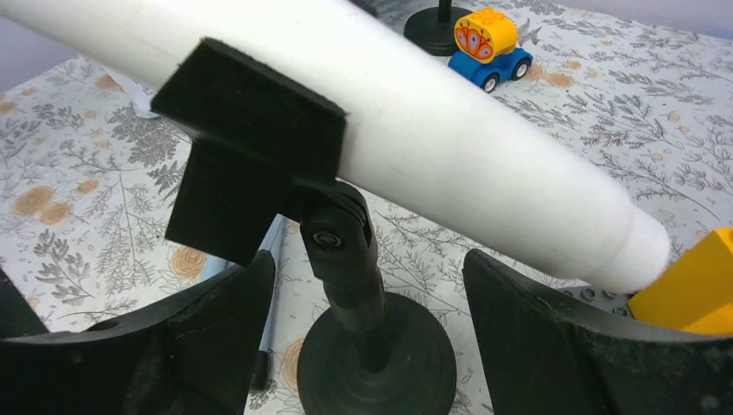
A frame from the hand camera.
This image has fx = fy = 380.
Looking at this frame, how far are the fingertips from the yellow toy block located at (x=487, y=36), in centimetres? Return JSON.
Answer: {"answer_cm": 33.0}
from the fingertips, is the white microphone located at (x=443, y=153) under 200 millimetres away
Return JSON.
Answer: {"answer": true}
